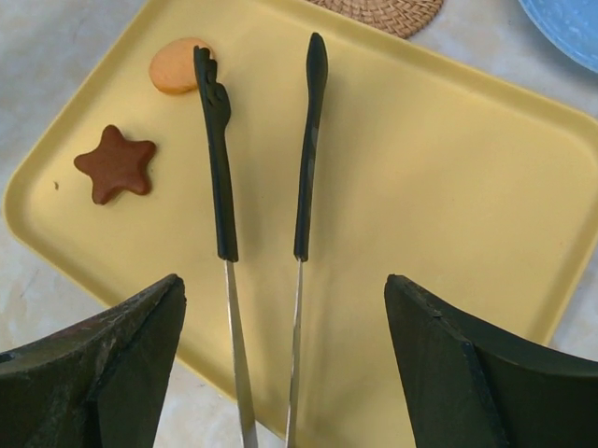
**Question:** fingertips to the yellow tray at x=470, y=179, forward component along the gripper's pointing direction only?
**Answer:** 8.3 centimetres.

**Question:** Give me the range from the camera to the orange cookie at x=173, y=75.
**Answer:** 26.0 centimetres.

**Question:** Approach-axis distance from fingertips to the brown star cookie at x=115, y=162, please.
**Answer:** 10.8 centimetres.

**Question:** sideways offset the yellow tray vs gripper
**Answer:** 9.9 centimetres to the right.

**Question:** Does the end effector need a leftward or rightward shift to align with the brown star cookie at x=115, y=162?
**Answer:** Left.

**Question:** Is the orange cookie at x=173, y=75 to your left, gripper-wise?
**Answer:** Yes.

